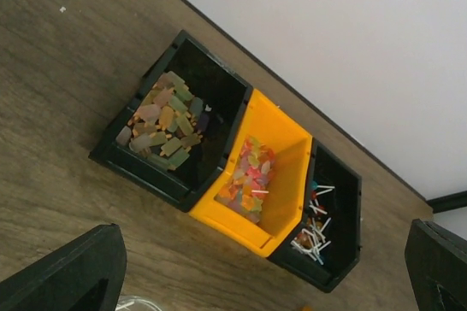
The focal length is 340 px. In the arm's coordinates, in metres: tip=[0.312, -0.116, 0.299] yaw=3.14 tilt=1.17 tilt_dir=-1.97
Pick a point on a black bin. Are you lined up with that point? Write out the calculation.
Black bin: at (210, 79)
Spot straight below the gripper: (35, 306)
Error right in the image ≈ 0.115 m
Error up in the image ≈ 0.273 m
Image right, in the arm's axes = (cos(yaw), sin(yaw)) = (cos(3.14), sin(3.14)) = (-1.000, 0.002)
Image up, in the arm's axes = (-sin(yaw), cos(yaw)) = (-0.002, -1.000)
Move = error right × image right + error up × image up = 0.115 × (-1.000, 0.002) + 0.273 × (-0.002, -1.000) = (-0.116, -0.273) m
Goal = tip + move = (0.312, -0.116) + (-0.116, -0.273) = (0.196, -0.389) m
Distance to move = √((-0.116)² + (-0.273)²) = 0.297 m
Lined up (within 0.02 m)? 0.297 ≥ 0.02, so no
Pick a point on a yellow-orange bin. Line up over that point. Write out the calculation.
Yellow-orange bin: at (265, 122)
Spot straight below the gripper: (35, 306)
Error right in the image ≈ 0.209 m
Error up in the image ≈ 0.241 m
Image right, in the arm's axes = (cos(yaw), sin(yaw)) = (cos(3.14), sin(3.14)) = (-1.000, 0.002)
Image up, in the arm's axes = (-sin(yaw), cos(yaw)) = (-0.002, -1.000)
Move = error right × image right + error up × image up = 0.209 × (-1.000, 0.002) + 0.241 × (-0.002, -1.000) = (-0.209, -0.241) m
Goal = tip + move = (0.312, -0.116) + (-0.209, -0.241) = (0.103, -0.357) m
Distance to move = √((-0.209)² + (-0.241)²) = 0.319 m
Already lined up (within 0.02 m)? 0.319 ≥ 0.02, so no
